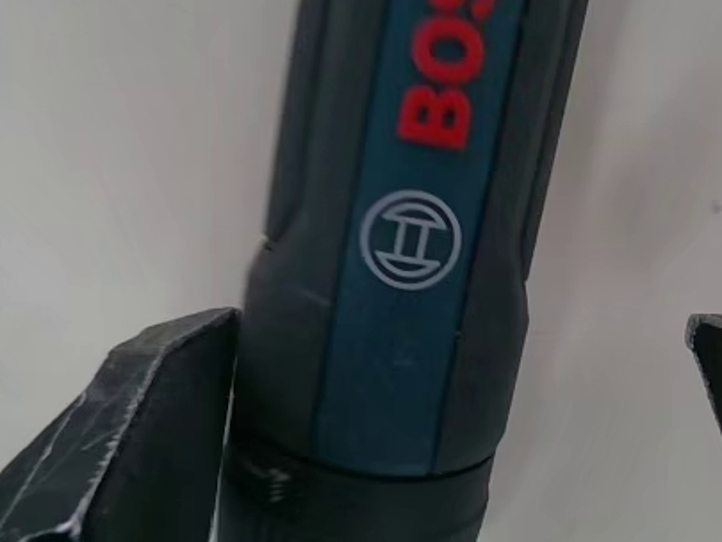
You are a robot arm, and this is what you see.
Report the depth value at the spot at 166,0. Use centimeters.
Approximately 9.9 centimeters

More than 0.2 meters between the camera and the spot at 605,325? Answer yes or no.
No

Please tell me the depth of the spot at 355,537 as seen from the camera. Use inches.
Approximately 3.4 inches

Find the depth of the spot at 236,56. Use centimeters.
Approximately 9.9 centimeters

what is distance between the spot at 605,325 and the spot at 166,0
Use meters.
Approximately 0.078 meters

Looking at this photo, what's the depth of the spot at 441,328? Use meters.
Approximately 0.082 meters

